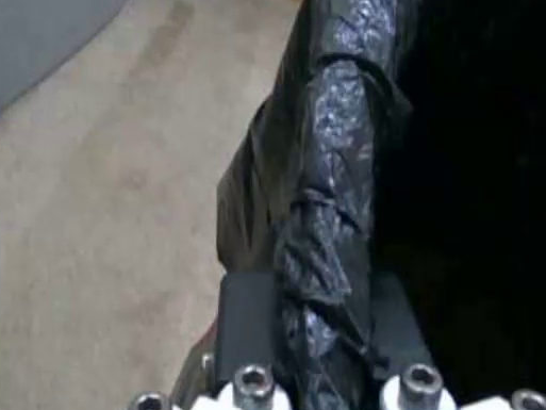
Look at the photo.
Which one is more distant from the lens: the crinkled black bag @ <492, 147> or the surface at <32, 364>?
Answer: The surface at <32, 364>.
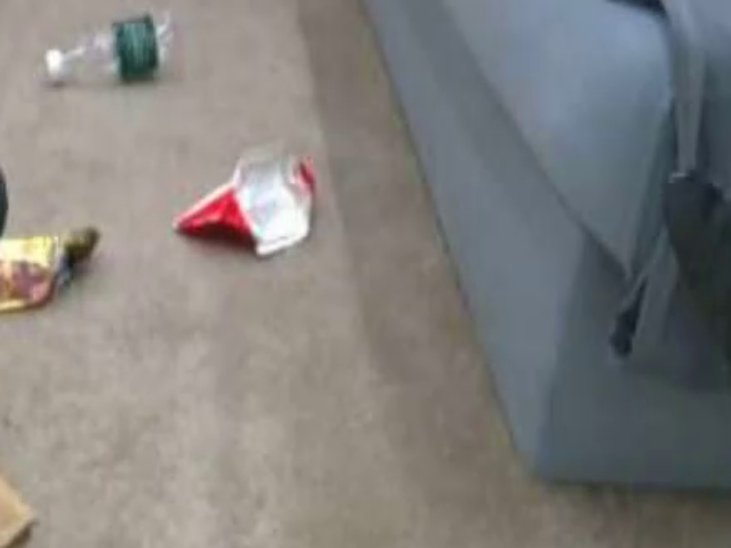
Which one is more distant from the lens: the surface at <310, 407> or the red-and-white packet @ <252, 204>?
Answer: The red-and-white packet @ <252, 204>.
